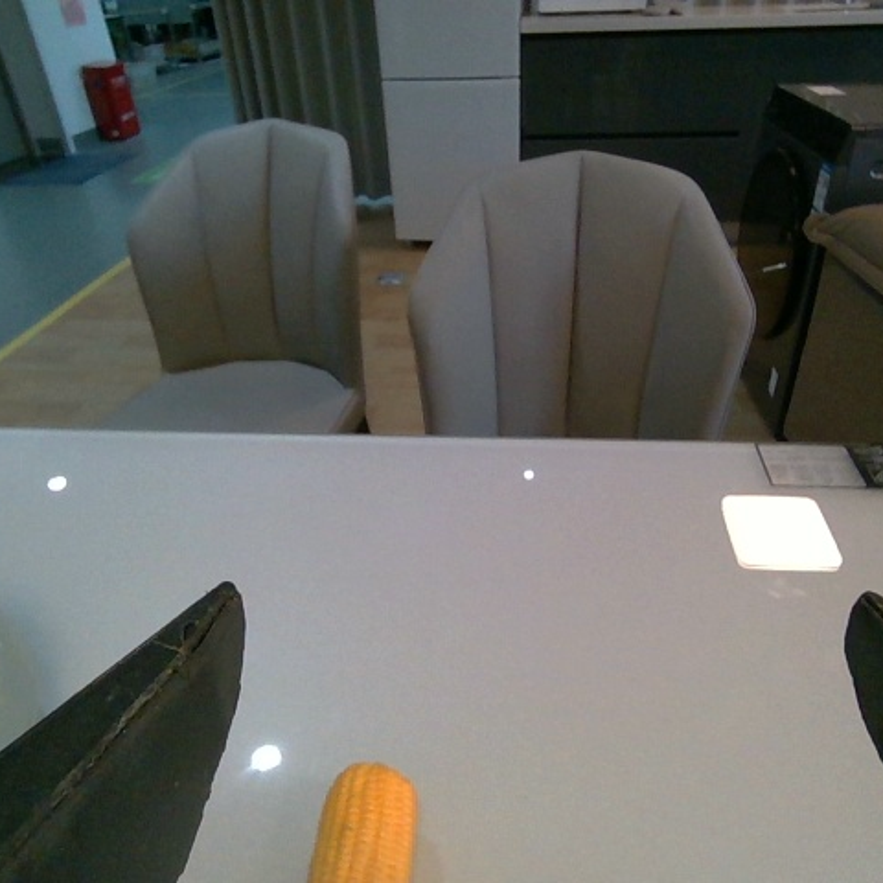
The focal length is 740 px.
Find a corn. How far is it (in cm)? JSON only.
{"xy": [366, 825], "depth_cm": 37.2}
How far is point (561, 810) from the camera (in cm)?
43.9
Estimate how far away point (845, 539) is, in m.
0.66
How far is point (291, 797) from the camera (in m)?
0.44
